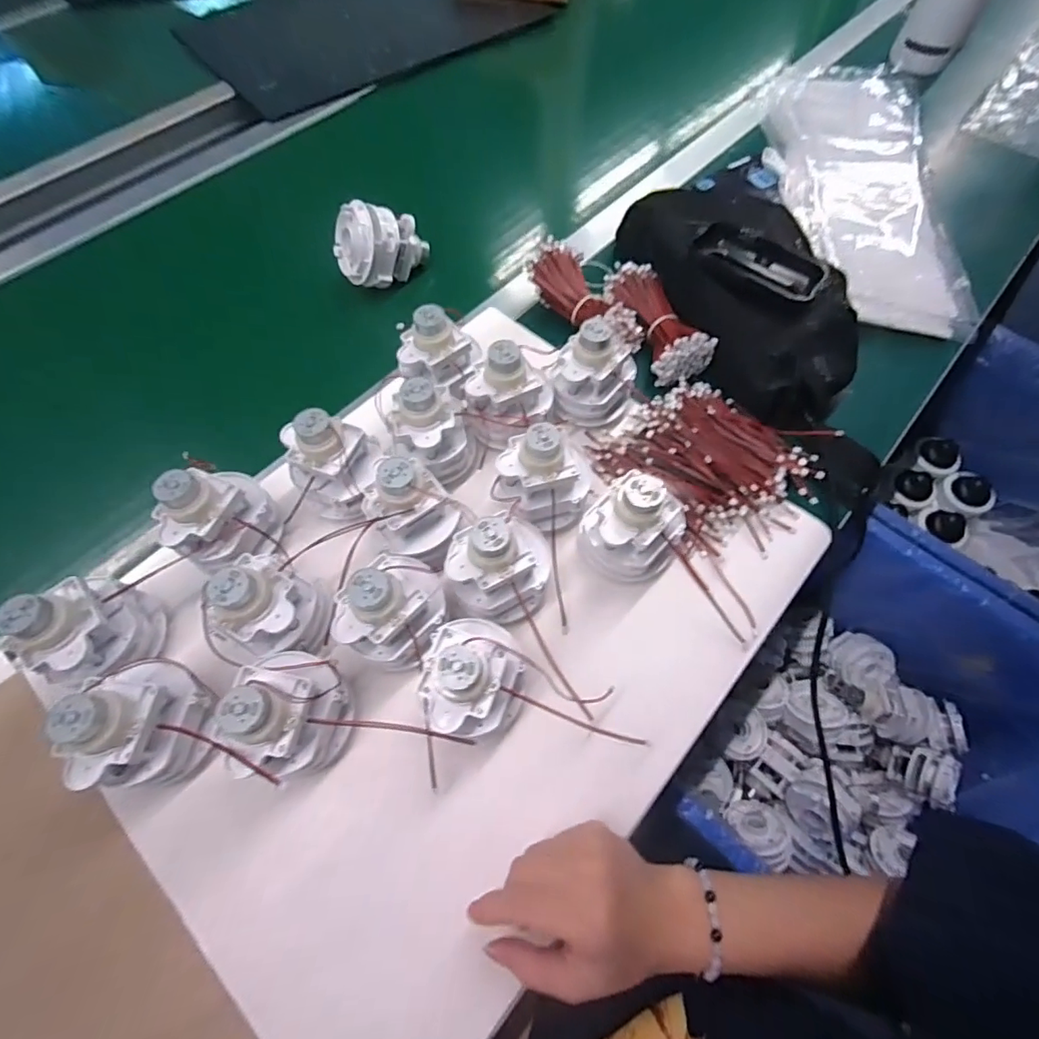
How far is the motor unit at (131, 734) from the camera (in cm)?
29.2
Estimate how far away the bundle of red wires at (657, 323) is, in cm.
45.9
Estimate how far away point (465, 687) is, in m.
0.273
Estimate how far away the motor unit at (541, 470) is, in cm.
36.5
